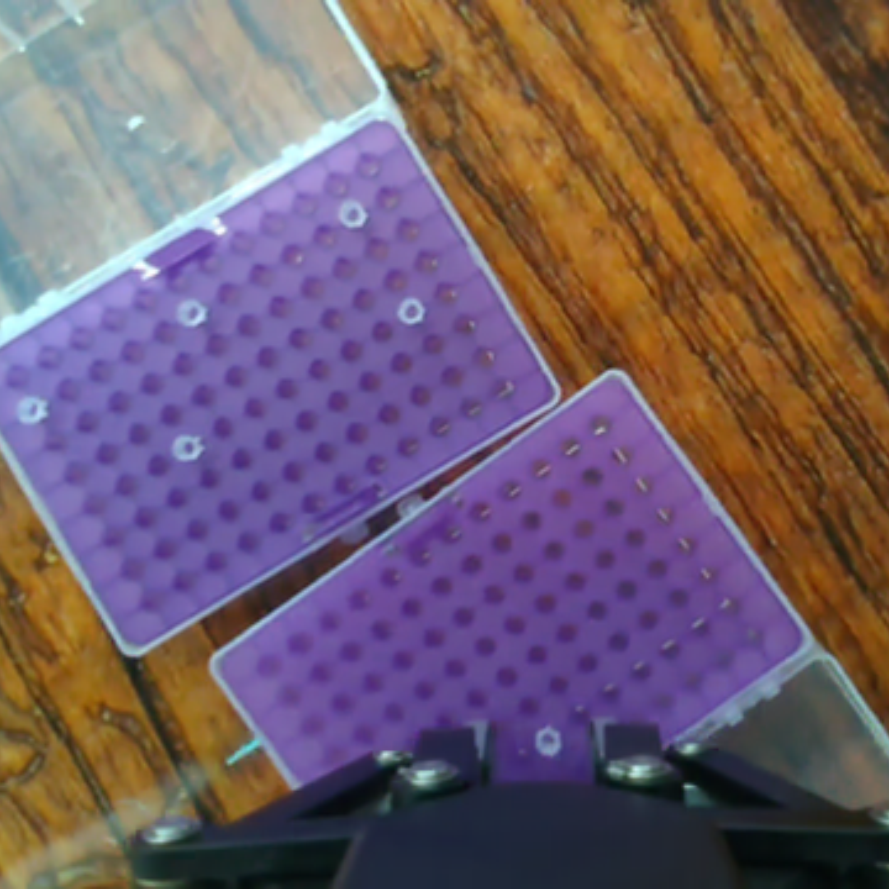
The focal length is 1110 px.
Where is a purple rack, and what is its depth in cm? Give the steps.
Position in the image: (272, 379)
Endpoints: (43, 515), (477, 255)
Size in the image = sqrt((477 - 43)^2 + (515 - 255)^2) = 506 px
True size: about 12.1 cm
Distance = focal length * true size / size in the image = 1110 * 12.1 / 506 = 26.5 cm
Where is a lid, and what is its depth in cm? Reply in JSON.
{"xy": [65, 124], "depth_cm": 31.1}
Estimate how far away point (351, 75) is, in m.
0.310
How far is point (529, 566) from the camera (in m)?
0.266
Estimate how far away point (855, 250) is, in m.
0.309
